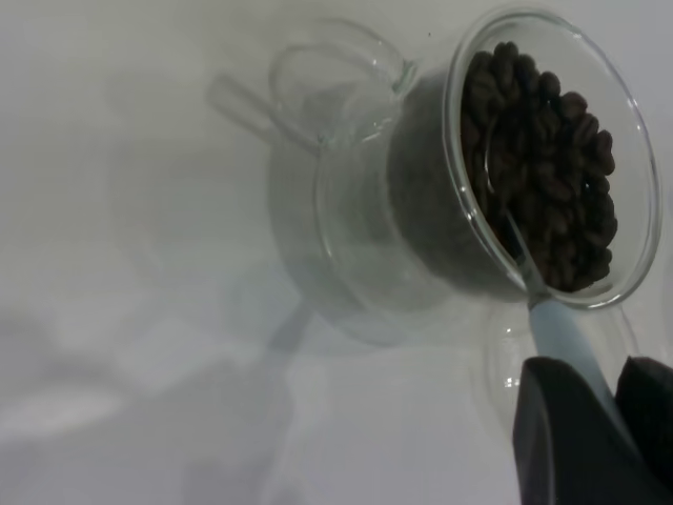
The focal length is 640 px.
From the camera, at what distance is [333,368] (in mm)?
221

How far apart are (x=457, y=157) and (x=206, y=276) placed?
0.284 feet

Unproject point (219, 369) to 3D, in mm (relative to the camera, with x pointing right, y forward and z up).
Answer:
(-38, 199, -34)

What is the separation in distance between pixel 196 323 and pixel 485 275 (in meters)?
0.089

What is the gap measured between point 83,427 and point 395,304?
114mm

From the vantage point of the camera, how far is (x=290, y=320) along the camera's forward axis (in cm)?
21.6

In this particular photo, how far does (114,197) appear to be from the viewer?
192 millimetres

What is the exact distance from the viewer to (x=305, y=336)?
0.713 ft

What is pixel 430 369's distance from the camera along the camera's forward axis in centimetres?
24.2

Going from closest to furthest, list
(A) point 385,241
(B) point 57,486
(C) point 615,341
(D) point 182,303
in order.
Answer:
(B) point 57,486
(D) point 182,303
(A) point 385,241
(C) point 615,341

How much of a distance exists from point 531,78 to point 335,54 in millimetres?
84

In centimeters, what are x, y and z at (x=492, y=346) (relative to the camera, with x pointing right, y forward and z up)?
(6.0, 26.0, -3.5)

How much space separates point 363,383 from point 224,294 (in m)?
0.059

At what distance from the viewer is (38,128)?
18.4cm

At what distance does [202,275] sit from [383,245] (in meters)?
0.068

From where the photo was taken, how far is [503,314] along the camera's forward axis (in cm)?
26.7

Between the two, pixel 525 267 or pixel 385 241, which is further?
pixel 385 241

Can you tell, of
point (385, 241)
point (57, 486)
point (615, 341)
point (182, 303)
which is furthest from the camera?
point (615, 341)

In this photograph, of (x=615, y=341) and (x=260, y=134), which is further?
(x=615, y=341)

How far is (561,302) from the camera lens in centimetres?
17.7

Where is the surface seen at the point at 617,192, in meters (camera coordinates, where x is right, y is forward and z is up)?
(0.087, 0.206, 0.022)

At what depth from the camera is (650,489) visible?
0.087 metres

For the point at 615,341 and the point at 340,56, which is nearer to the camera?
the point at 340,56
